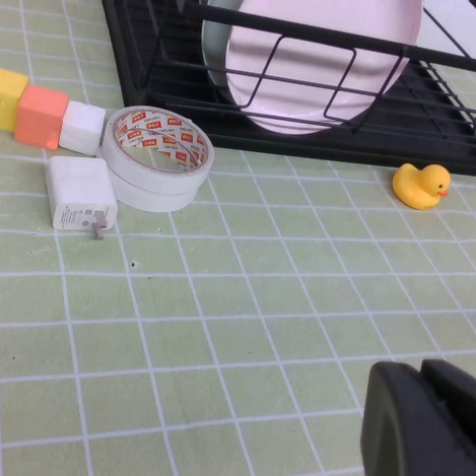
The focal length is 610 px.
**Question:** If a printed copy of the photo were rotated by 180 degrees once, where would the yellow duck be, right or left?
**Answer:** left

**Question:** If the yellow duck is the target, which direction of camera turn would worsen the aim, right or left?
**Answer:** left

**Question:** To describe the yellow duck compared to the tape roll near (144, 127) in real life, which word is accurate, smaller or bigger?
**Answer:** smaller

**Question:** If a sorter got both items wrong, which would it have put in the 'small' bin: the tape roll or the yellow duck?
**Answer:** the tape roll

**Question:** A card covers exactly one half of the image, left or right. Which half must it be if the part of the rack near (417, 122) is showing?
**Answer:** left

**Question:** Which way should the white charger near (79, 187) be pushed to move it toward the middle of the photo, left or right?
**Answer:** right

